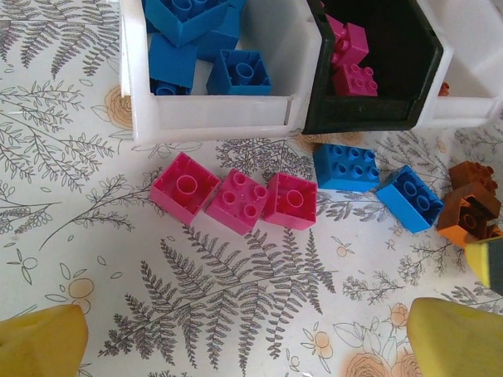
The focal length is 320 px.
Operator: In a mirror-image copy of this picture, where would the pink lego at pixel <181, 191> be relative to the blue lego at pixel <409, 199>: right or left?
Robot: right
Operator: Which of the blue lego at pixel <409, 199> or the pink lego at pixel <181, 191> would come nearer the other if slid leftward in the camera's view?
Robot: the blue lego
